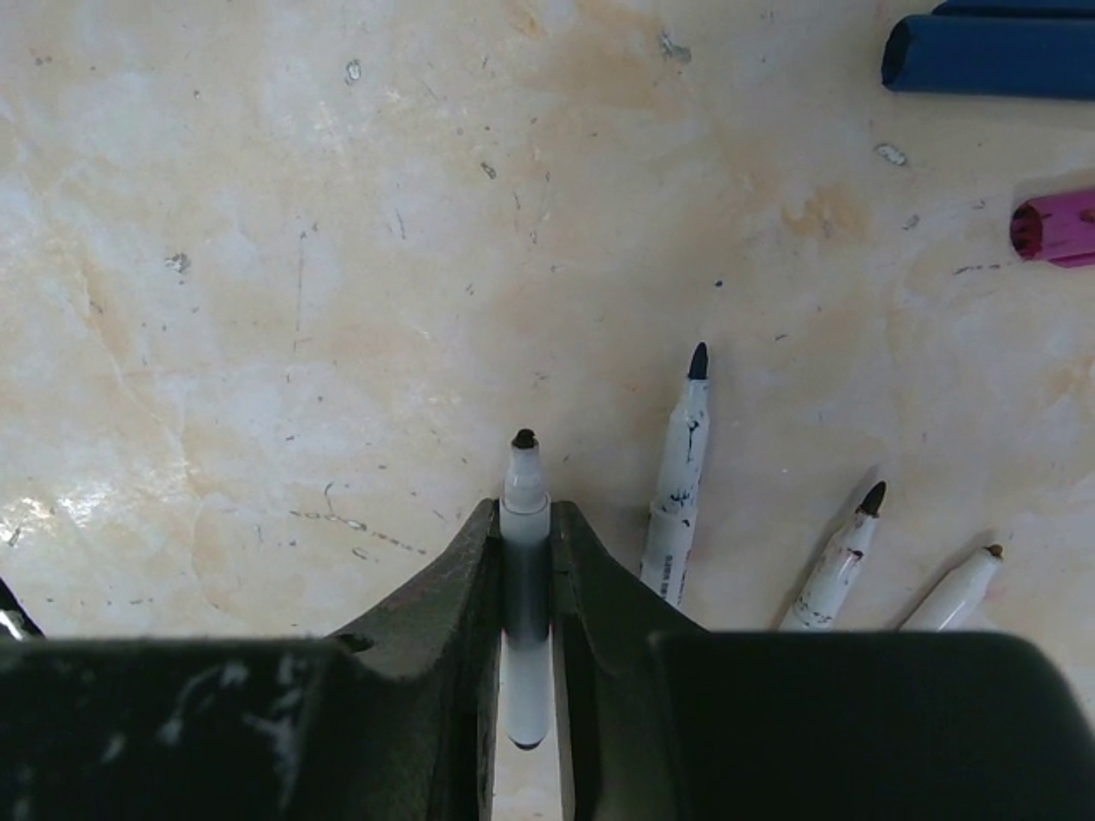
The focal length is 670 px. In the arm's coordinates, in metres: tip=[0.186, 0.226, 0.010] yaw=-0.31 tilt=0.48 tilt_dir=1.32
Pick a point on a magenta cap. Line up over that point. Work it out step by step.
Magenta cap: at (1051, 226)
Spot straight below the gripper: (530, 507)
Error right in the picture ≈ 0.089 m
Error up in the picture ≈ 0.063 m
Picture right, in the arm's axes = (cos(yaw), sin(yaw)) = (cos(-0.31), sin(-0.31)) = (0.952, -0.305)
Picture up, in the arm's axes = (-sin(yaw), cos(yaw)) = (0.305, 0.952)
Move = error right × picture right + error up × picture up = 0.089 × (0.952, -0.305) + 0.063 × (0.305, 0.952) = (0.104, 0.033) m
New position = tip + move = (0.186, 0.226) + (0.104, 0.033) = (0.290, 0.259) m
Length of the move = √(0.104² + 0.033²) = 0.109 m
Lined up before moving (within 0.02 m)? 0.109 ≥ 0.02, so no
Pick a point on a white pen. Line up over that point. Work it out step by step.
White pen: at (674, 505)
Spot straight below the gripper: (530, 507)
Error right in the picture ≈ 0.030 m
Error up in the picture ≈ 0.005 m
Picture right, in the arm's axes = (cos(yaw), sin(yaw)) = (cos(-0.31), sin(-0.31)) = (0.952, -0.305)
Picture up, in the arm's axes = (-sin(yaw), cos(yaw)) = (0.305, 0.952)
Move = error right × picture right + error up × picture up = 0.030 × (0.952, -0.305) + 0.005 × (0.305, 0.952) = (0.030, -0.004) m
New position = tip + move = (0.186, 0.226) + (0.030, -0.004) = (0.216, 0.222) m
Length of the move = √(0.030² + (-0.004)²) = 0.030 m
Lined up before moving (within 0.02 m)? 0.030 ≥ 0.02, so no
